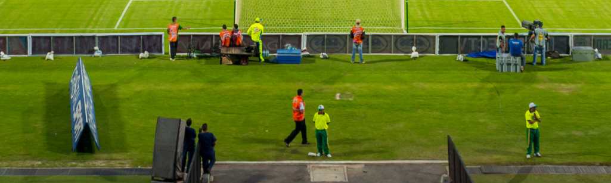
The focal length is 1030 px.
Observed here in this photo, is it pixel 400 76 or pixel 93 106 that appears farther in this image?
pixel 400 76

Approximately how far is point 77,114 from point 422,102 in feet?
38.4

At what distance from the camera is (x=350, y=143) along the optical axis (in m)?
28.7

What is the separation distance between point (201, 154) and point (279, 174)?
83.3 inches

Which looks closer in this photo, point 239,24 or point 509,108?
point 509,108

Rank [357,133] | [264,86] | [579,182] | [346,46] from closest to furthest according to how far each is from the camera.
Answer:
[579,182]
[357,133]
[264,86]
[346,46]

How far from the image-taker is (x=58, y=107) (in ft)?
109

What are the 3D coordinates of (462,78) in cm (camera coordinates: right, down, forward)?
(572, -48, 3752)

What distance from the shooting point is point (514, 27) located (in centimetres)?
4868

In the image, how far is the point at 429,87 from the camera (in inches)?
1421

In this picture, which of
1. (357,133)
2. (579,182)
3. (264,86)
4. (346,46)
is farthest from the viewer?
(346,46)

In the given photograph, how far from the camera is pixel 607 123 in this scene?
30988 mm

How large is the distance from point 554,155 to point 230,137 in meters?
8.95

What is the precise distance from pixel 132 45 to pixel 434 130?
54.4 ft

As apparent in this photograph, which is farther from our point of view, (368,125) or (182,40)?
(182,40)

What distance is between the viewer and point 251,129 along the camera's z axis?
30.3 metres

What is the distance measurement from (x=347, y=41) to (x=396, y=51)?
6.86 feet

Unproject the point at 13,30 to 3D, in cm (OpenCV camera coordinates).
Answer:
(-1380, -287, 4855)

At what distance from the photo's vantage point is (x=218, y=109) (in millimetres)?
32679

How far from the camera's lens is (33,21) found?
50061 mm

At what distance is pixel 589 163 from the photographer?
26.4 m

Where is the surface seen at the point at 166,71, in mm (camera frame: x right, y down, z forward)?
(-5241, -739, 38599)

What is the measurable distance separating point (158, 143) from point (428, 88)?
13902 millimetres
